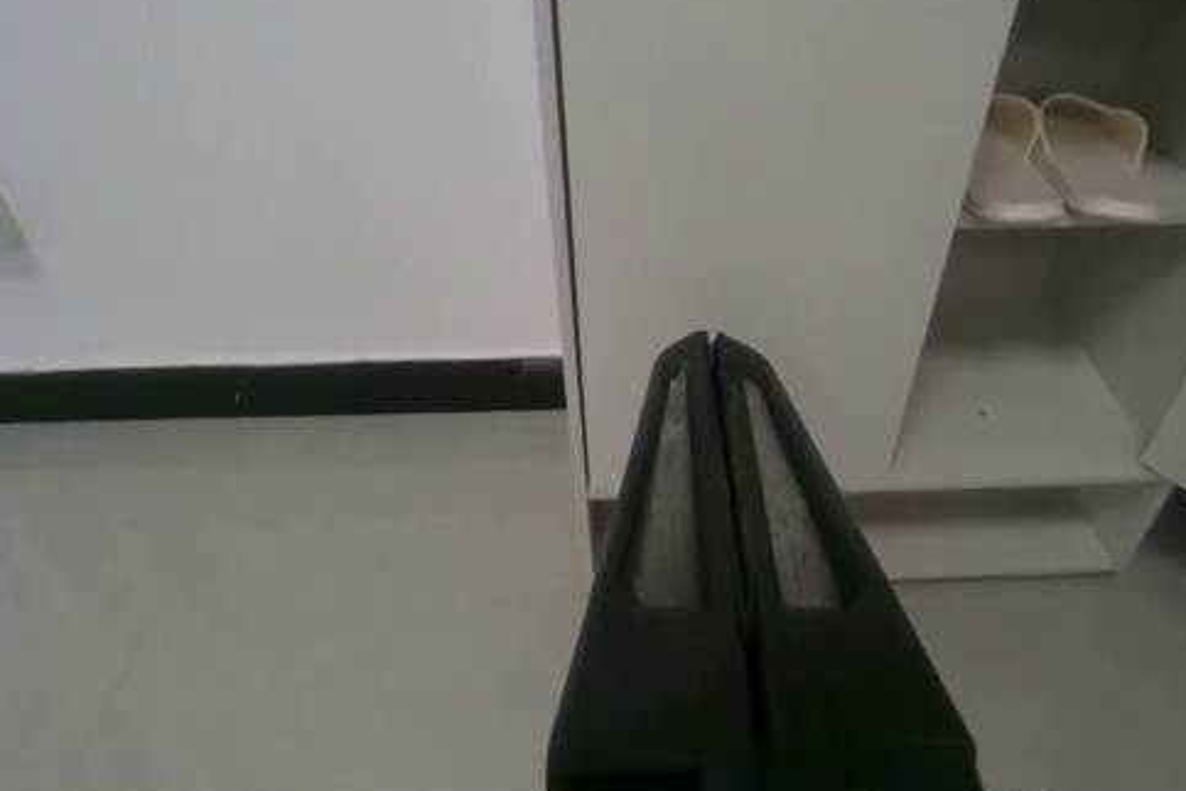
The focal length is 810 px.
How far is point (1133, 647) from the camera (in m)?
0.774
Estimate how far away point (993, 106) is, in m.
0.678
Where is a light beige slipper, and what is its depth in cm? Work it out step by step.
Pixel: (1093, 136)
Edges: (1034, 157), (1143, 157)
Apparent size = 1143 - 1034 = 109 px
Actual size ≈ 9.0 cm
Depth = focal length · actual size / apparent size = 810 · 9.0 / 109 = 66.9 cm
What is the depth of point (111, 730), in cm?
71.2
